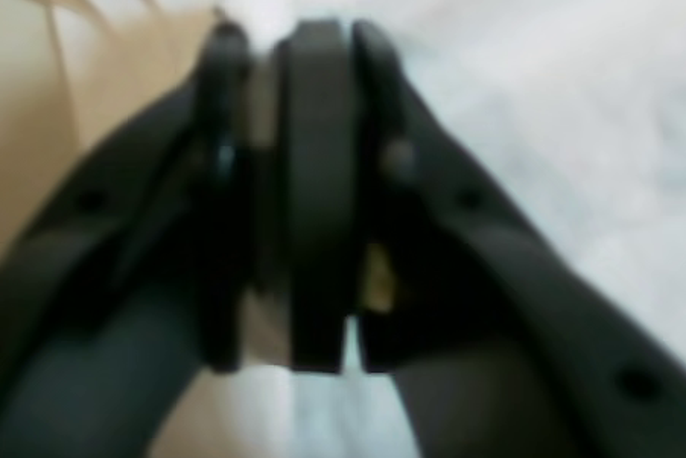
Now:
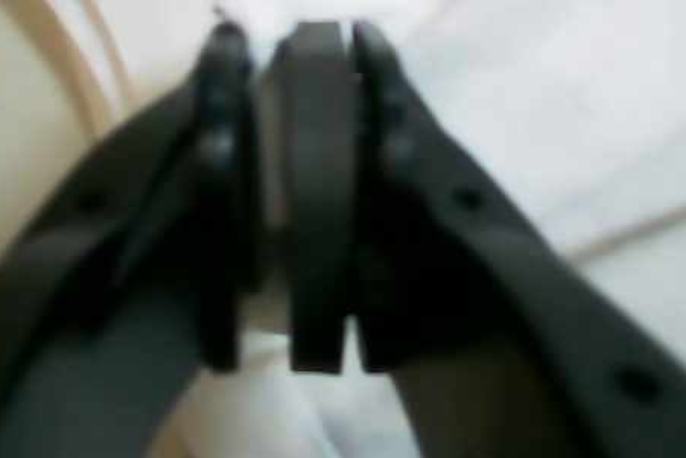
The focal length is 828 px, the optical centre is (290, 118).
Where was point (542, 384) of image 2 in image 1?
on the gripper
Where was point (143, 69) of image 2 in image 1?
hidden
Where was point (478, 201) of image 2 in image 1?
on the gripper
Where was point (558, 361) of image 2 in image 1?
on the gripper
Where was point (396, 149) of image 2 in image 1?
on the gripper
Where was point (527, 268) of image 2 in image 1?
on the gripper
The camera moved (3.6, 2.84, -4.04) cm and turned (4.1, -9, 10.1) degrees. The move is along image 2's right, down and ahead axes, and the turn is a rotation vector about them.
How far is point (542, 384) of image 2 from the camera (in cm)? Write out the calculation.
Match in image 1: it moves with the camera, so can't triangulate
Depth ≈ 6.4 cm
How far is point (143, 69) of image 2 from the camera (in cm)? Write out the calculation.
Match in image 1: hidden, so can't triangulate
Depth ≈ 18.4 cm
